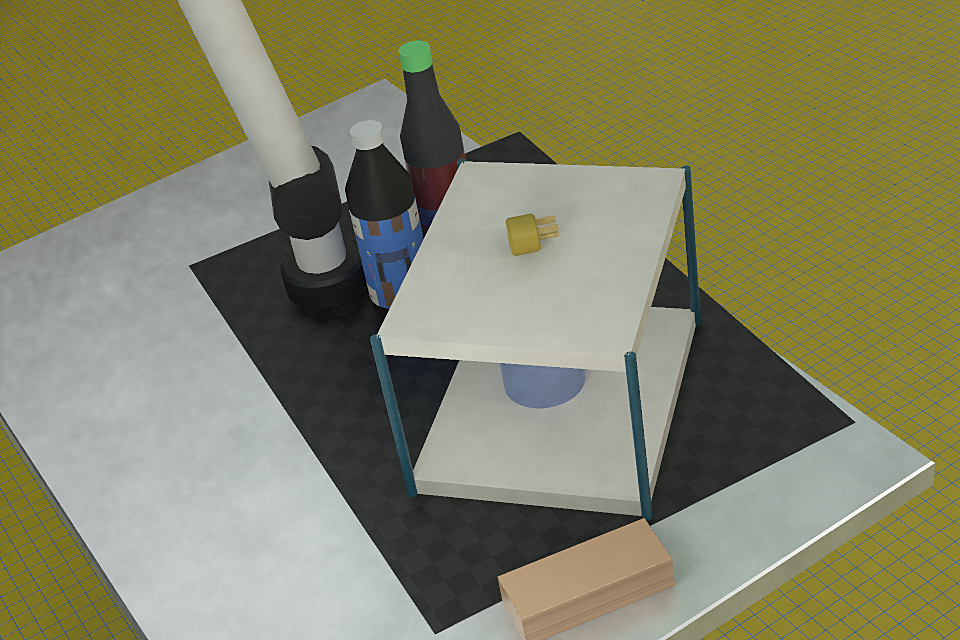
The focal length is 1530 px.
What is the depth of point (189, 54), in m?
3.502
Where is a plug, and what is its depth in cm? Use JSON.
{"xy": [529, 232], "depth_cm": 124.3}
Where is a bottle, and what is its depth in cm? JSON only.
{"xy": [427, 133], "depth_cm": 147.4}
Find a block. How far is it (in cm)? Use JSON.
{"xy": [586, 581], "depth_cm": 116.6}
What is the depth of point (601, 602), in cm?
117.0
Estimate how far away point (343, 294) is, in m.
1.523
